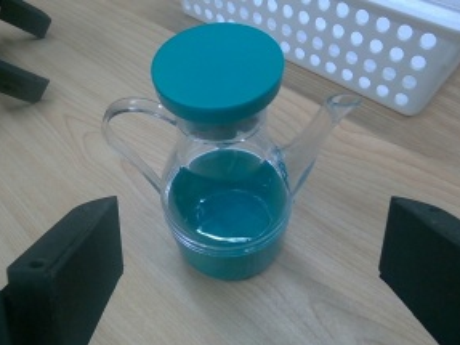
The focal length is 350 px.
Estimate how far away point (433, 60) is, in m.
0.205
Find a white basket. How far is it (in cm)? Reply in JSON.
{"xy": [363, 48], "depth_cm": 23.2}
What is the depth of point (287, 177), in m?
0.153
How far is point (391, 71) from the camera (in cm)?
22.8
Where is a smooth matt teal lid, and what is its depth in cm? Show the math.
Location: (218, 71)
Edge pixels: (151, 73), (282, 73)
Size in the image = 282 − 151 = 131 px
Real size ≈ 4.1 cm
Depth = focal length × real size ÷ size in the image = 350 × 4.1 ÷ 131 = 11.0 cm
